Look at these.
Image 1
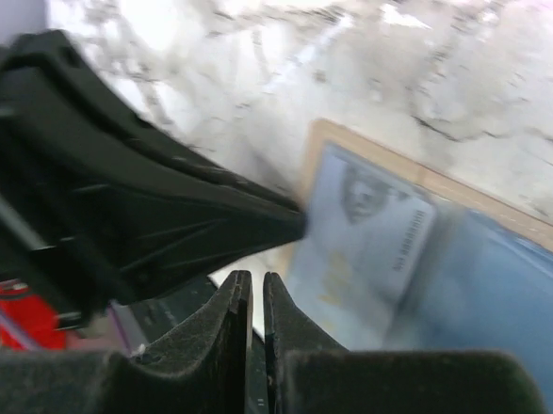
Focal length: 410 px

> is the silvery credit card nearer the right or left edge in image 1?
right
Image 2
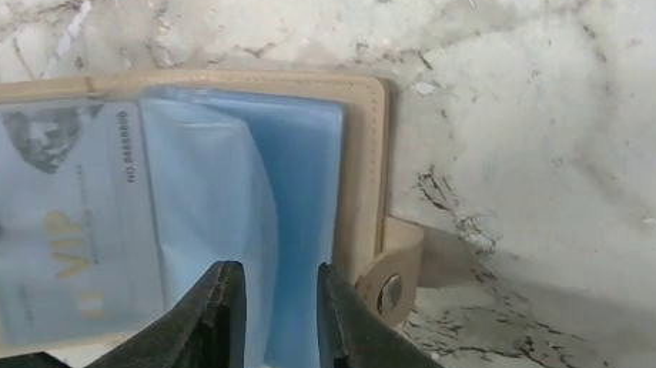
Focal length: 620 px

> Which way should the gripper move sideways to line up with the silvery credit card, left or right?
left
